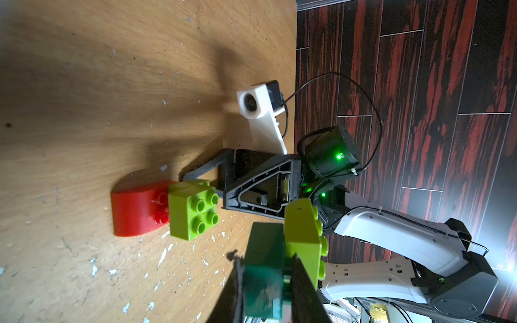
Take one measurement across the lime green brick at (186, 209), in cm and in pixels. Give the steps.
Real span ≈ 3.6 cm
Edges: (169, 211), (216, 208)
Apparent span = sqrt((216 - 169)^2 + (211 - 208)^2) = 47 px
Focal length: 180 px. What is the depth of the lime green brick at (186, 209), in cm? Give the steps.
Distance = focal length * real span / apparent span = 180 * 3.6 / 47 = 13.8 cm
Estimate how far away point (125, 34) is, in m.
0.135
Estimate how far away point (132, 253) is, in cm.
15.2
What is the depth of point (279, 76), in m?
0.473
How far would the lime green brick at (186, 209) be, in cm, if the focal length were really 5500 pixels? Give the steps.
Distance = focal length * real span / apparent span = 5500 * 3.6 / 47 = 421.3 cm
